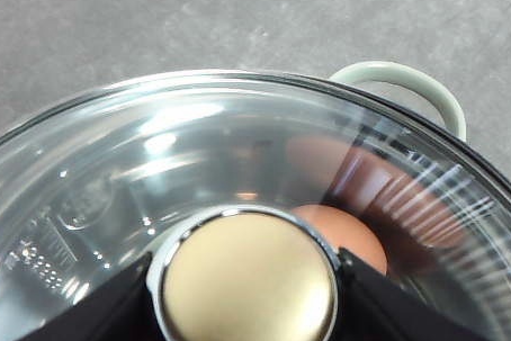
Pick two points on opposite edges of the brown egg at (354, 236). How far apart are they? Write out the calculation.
Actual size ≈ 4.4 cm
Edge pixels: (300, 207), (385, 254)
Size in the image = √((385 - 300)² + (254 - 207)²) = 97 px
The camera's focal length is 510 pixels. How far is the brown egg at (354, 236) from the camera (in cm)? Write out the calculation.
Depth = focal length × actual size / size in the image = 510 × 4.4 / 97 = 23.1 cm
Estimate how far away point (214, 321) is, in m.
0.10
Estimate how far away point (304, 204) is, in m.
0.24
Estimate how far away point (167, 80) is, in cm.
21.2
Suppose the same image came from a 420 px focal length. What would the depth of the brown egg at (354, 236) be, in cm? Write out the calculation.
Depth = focal length × actual size / size in the image = 420 × 4.4 / 97 = 19.1 cm
